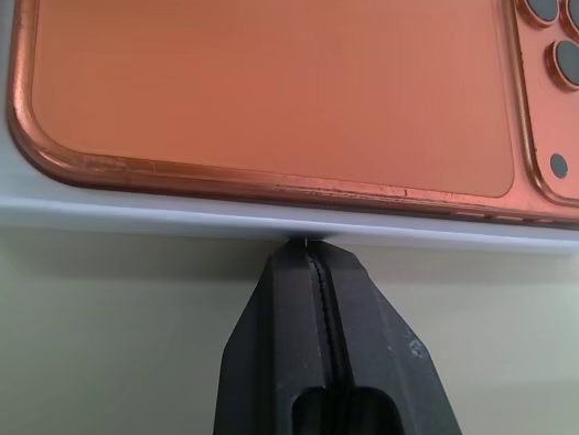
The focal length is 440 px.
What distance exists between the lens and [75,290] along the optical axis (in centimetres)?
8.3

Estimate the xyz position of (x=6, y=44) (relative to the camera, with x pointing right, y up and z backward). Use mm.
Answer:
(-52, 32, -77)

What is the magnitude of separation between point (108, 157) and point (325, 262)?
0.043 meters

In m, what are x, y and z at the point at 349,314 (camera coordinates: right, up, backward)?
(0.009, -0.015, -0.067)

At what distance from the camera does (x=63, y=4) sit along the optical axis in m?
0.076

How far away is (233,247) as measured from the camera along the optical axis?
9.6 cm

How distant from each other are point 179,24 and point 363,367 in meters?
0.072

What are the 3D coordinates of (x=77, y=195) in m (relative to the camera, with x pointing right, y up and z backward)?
(-0.038, 0.004, -0.075)

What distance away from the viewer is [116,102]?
0.250 feet

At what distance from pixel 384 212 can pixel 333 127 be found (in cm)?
2.2

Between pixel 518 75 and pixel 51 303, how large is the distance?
0.136 m

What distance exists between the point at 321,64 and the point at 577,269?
0.123 m

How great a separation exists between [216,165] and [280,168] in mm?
13

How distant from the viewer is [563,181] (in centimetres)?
12.5

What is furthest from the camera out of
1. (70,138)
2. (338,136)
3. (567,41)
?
(567,41)

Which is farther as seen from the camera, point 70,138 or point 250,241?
point 250,241

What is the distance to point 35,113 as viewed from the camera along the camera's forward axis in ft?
0.230

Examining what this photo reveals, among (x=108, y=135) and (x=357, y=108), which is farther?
(x=357, y=108)

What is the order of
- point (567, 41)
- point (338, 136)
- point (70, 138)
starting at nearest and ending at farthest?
point (70, 138) → point (338, 136) → point (567, 41)

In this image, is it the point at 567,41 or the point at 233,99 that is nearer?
the point at 233,99

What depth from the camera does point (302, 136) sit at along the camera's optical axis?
0.091 m

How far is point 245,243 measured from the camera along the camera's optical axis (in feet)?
0.320

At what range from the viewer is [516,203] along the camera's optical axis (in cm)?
11.7
